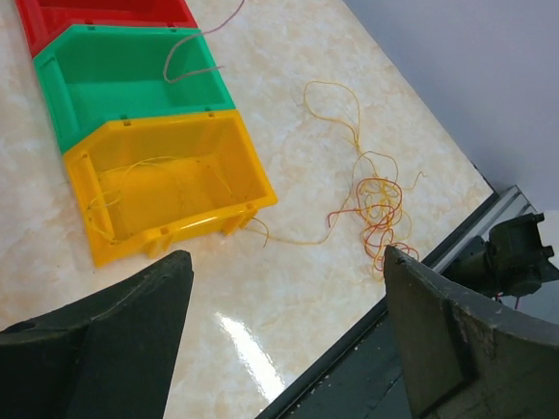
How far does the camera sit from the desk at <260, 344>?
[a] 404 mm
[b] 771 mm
a
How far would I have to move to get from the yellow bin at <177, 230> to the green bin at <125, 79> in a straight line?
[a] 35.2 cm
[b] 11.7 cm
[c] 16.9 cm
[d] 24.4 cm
d
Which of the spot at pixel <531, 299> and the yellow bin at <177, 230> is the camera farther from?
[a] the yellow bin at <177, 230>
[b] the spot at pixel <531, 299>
b
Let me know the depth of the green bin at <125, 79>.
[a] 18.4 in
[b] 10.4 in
a
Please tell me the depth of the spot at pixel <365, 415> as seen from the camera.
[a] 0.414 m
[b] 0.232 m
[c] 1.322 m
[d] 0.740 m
a
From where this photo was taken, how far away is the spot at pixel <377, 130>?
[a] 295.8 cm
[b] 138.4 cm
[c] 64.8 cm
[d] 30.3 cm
c
